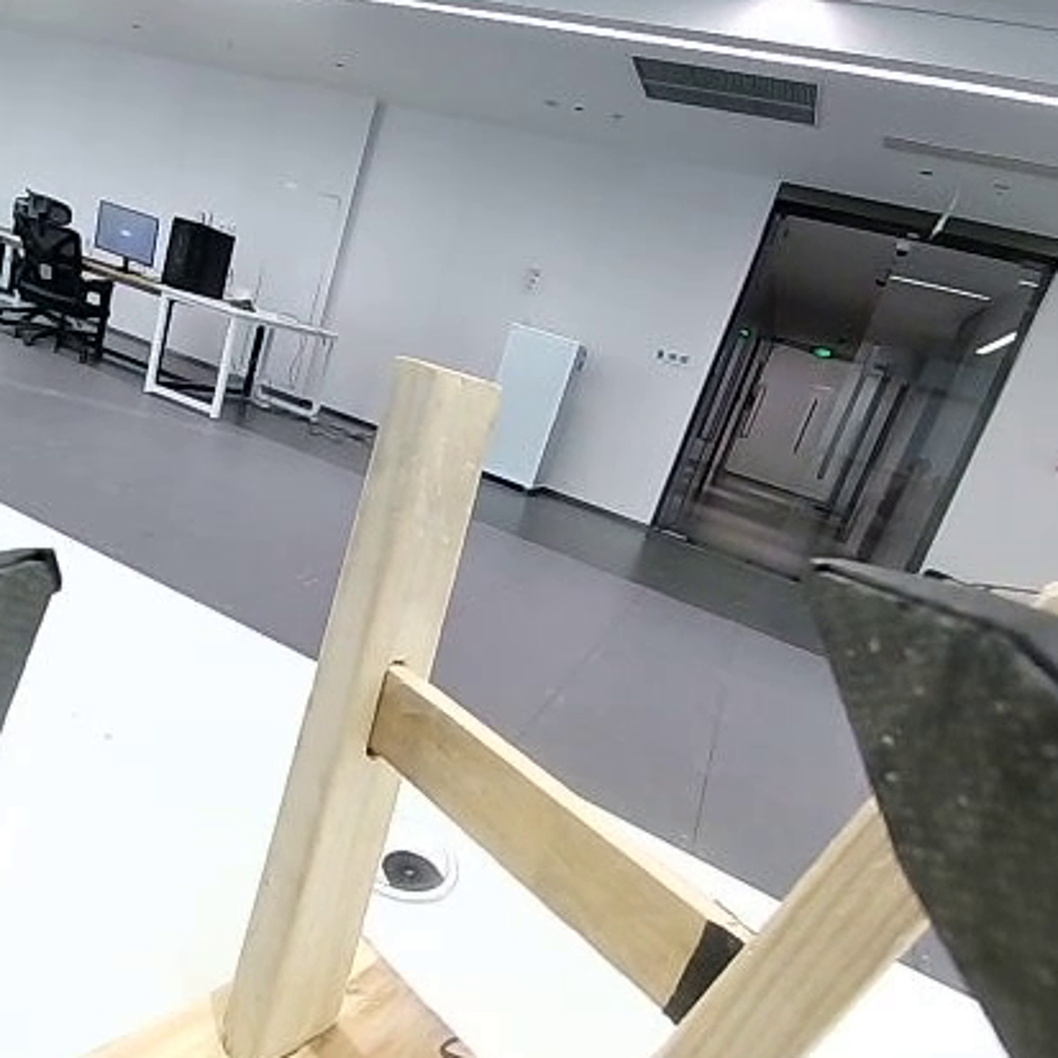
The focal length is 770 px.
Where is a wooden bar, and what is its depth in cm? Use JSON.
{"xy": [649, 920], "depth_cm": 17.9}
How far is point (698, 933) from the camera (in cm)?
17.3
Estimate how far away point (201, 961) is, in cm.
28.5
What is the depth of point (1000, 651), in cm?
6.2
